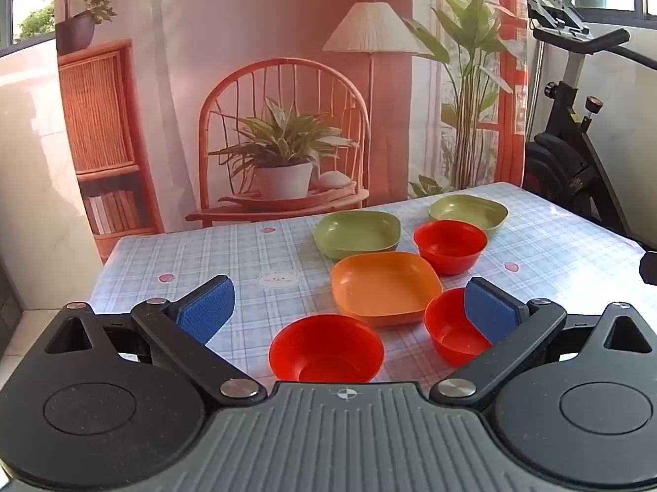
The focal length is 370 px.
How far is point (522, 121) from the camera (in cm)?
100.7
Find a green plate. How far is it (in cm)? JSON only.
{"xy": [345, 233], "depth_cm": 66.7}
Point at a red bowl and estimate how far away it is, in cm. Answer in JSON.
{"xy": [323, 349], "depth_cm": 38.9}
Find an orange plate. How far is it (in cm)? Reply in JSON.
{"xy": [380, 289], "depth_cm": 51.7}
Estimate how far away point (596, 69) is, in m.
1.07
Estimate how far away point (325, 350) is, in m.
0.39
